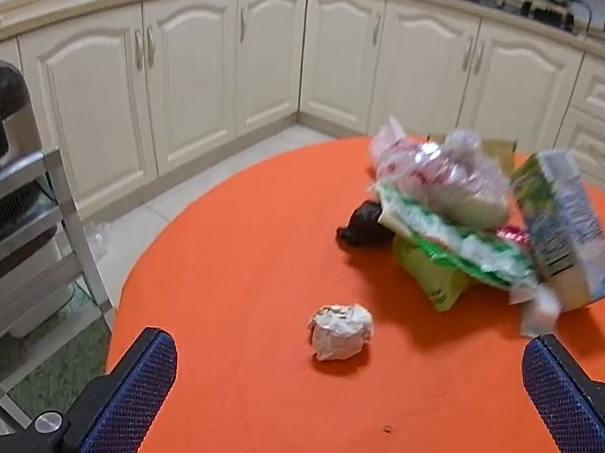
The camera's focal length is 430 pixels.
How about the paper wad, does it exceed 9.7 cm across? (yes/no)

no

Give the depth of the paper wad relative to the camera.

~33.5 cm

